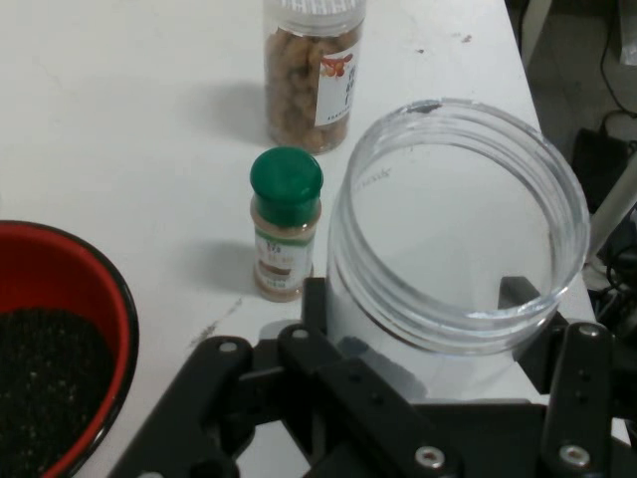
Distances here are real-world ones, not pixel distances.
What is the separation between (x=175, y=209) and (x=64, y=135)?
0.350ft

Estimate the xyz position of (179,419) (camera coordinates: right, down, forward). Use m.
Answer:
(-0.026, 0.034, 0.111)

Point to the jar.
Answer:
(458, 230)

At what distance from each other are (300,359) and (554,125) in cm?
124.0

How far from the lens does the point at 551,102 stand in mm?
1283

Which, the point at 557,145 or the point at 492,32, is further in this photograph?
the point at 557,145

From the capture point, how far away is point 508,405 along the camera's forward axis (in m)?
0.12

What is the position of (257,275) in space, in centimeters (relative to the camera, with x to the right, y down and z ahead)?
(-3.7, 2.2, 36.0)

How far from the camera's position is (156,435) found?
10.7 centimetres

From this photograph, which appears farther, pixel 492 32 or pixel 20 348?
pixel 492 32

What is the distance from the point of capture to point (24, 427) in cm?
30.4

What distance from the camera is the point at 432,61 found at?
0.51m

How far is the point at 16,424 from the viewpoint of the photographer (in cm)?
30.5

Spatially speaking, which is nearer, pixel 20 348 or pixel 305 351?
pixel 305 351

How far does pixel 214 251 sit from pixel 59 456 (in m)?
0.15

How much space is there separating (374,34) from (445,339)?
429 millimetres

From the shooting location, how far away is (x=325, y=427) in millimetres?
118

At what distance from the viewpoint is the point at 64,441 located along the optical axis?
0.30 metres
